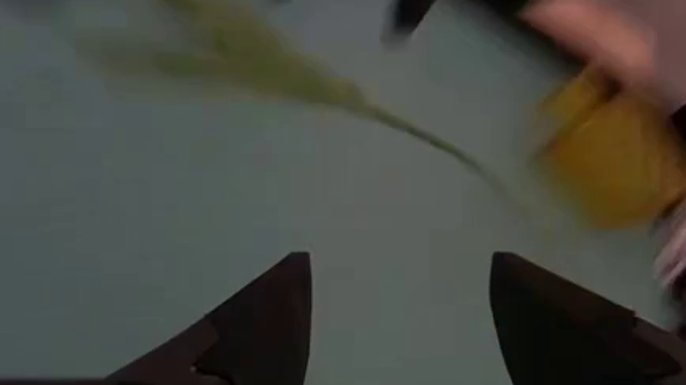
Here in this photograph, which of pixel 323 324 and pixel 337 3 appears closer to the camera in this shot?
pixel 323 324

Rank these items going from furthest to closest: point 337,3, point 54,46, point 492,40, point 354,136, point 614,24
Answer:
1. point 614,24
2. point 492,40
3. point 337,3
4. point 354,136
5. point 54,46

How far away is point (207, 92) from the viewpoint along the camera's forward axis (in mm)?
277

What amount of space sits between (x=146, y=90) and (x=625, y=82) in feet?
1.28

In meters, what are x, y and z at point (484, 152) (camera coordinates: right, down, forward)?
(0.094, -0.027, 0.337)

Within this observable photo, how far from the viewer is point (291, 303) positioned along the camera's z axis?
0.281 ft

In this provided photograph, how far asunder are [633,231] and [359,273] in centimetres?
22.5

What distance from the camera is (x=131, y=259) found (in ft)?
0.73

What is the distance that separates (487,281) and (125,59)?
0.23 m

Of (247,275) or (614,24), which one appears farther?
(614,24)

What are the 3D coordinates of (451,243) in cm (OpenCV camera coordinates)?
(6.2, 2.9, 29.2)

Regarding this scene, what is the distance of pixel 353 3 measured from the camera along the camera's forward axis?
0.35 metres

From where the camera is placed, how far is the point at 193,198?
24.6cm

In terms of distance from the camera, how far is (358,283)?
0.847 feet

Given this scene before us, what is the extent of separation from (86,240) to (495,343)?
0.21 m

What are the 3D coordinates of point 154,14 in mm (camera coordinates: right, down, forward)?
(-105, -99, 287)

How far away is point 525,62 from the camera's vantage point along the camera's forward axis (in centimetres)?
39.5

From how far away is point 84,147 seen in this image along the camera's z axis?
0.778ft

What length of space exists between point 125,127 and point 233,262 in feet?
0.28

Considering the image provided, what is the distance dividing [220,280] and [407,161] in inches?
5.26

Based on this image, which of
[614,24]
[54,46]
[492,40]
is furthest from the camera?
[614,24]

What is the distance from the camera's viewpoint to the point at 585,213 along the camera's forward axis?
34.7 centimetres
